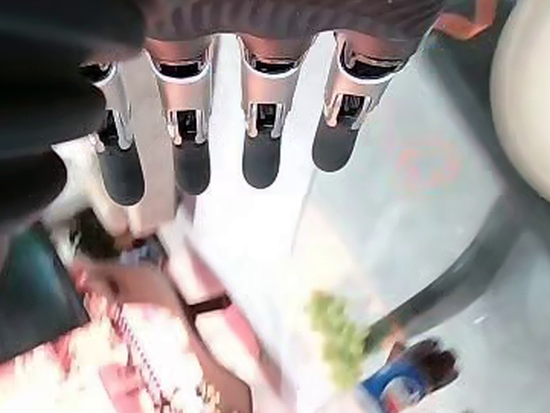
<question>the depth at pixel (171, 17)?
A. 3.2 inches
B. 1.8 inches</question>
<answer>A</answer>
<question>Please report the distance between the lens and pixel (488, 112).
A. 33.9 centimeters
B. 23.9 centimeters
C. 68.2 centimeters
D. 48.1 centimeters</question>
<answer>D</answer>
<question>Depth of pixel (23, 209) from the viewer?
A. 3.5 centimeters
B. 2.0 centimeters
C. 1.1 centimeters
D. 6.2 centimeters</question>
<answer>D</answer>
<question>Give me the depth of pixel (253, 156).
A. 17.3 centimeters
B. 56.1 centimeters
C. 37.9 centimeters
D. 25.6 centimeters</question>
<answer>A</answer>
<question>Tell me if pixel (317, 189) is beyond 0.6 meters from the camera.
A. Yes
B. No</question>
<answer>A</answer>
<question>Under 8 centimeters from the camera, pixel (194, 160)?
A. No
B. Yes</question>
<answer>A</answer>
